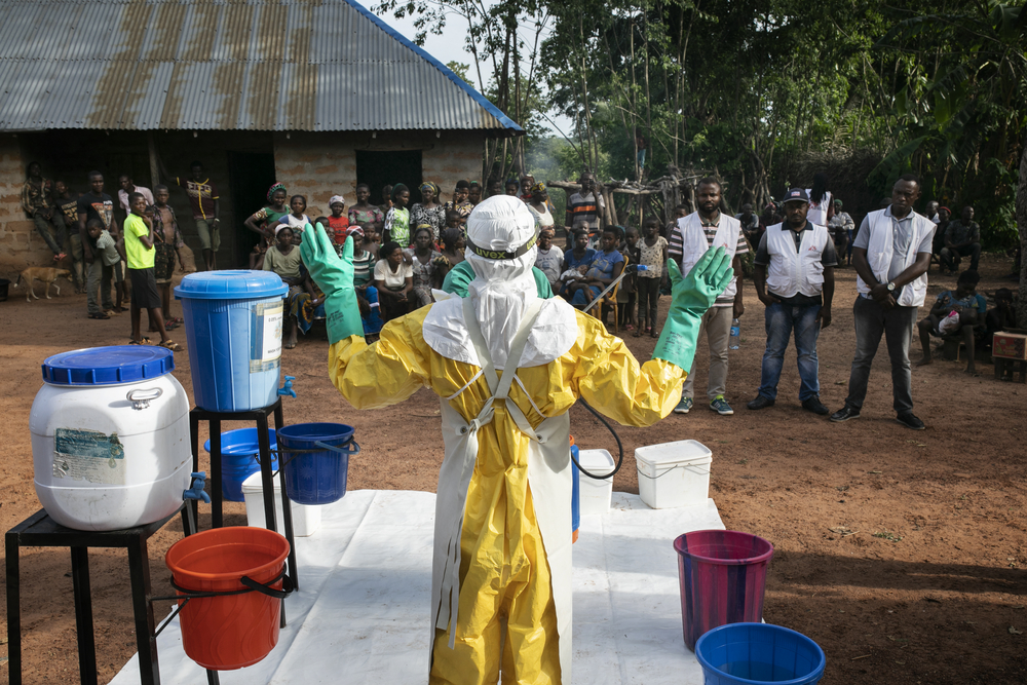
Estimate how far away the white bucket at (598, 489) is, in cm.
443.4
